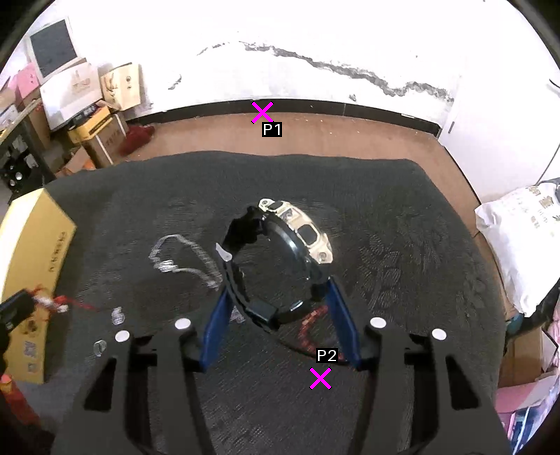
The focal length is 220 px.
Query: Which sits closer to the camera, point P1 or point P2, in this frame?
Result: Point P2, by the look of it.
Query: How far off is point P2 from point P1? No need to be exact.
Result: Roughly 1494 mm in a straight line.
